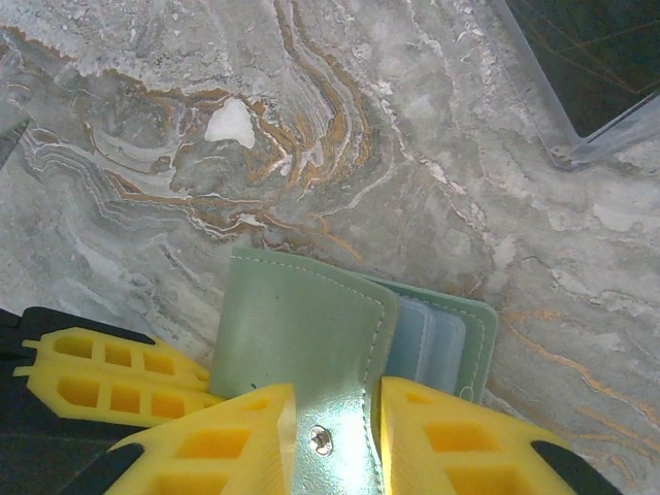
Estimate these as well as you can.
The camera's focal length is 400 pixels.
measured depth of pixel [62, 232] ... 172 millimeters
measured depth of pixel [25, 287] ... 176 millimeters
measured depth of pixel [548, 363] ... 114 millimeters
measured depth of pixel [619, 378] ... 109 millimeters
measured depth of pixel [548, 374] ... 114 millimeters
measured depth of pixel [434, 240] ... 125 millimeters
